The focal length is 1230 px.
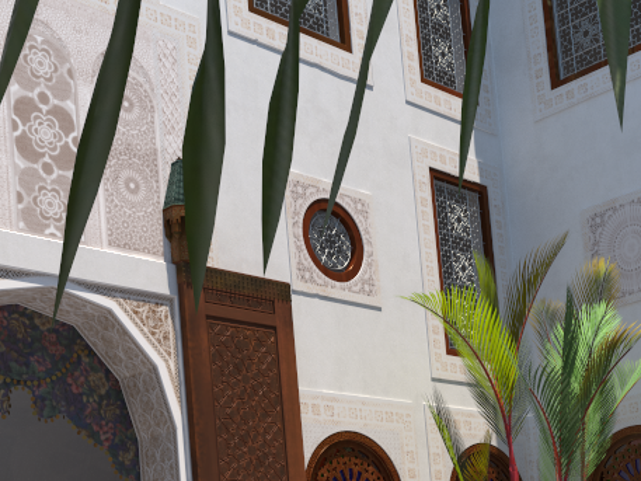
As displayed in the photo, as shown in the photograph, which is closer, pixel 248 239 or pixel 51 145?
pixel 51 145

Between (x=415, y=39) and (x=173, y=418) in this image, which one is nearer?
(x=173, y=418)

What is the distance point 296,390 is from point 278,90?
13.7 ft

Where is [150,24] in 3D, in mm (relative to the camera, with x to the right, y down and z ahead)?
(-677, -841, 5437)

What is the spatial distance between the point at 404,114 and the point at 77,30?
1.88 meters

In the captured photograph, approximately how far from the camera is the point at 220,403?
500 cm

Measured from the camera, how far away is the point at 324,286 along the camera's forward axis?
224 inches

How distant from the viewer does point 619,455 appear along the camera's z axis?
6065 mm

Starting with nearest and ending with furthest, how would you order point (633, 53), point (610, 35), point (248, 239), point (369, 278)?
1. point (610, 35)
2. point (248, 239)
3. point (369, 278)
4. point (633, 53)

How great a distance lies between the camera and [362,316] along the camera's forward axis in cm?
583

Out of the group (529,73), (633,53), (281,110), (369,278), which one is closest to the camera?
(281,110)

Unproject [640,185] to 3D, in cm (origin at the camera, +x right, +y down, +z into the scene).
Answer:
(160, -28, 627)

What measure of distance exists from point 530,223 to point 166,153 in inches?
90.0

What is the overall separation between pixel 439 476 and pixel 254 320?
4.30ft

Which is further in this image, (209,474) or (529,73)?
(529,73)

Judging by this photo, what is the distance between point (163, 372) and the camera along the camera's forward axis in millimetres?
4927

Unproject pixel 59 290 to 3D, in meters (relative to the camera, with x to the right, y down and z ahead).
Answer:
(-0.19, 0.04, 0.92)

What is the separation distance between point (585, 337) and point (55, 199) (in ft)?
7.59

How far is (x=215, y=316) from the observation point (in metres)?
5.12

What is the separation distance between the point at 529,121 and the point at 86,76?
2.68 metres

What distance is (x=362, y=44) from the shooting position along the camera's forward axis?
251 inches

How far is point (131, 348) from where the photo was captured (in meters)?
4.93

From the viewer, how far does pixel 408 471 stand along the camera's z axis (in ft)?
18.8
